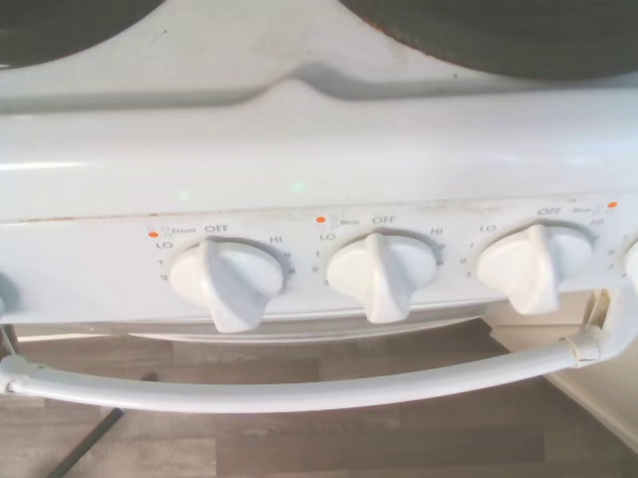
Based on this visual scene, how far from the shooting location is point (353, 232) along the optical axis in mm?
255

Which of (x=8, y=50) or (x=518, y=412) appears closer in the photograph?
(x=8, y=50)

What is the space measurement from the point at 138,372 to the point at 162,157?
3.205ft

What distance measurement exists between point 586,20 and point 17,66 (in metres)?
0.220

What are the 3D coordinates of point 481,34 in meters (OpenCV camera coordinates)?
(0.058, -0.078, 0.227)

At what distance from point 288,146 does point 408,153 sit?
44 millimetres

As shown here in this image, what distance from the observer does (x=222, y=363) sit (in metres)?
1.116

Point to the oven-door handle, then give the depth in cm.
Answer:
(299, 388), 35.4 cm

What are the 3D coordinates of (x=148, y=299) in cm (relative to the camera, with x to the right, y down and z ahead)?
(-8.7, 2.8, 29.2)

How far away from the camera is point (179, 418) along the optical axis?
43.14 inches

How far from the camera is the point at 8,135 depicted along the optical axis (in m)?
0.216

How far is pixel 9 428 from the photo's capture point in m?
1.093

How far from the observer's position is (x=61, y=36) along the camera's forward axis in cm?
23.1

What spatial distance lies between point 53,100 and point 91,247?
2.43 inches

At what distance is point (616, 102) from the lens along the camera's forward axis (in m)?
0.224

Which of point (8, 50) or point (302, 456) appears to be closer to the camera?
point (8, 50)

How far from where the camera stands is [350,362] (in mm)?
1118

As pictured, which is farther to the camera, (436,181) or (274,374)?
(274,374)
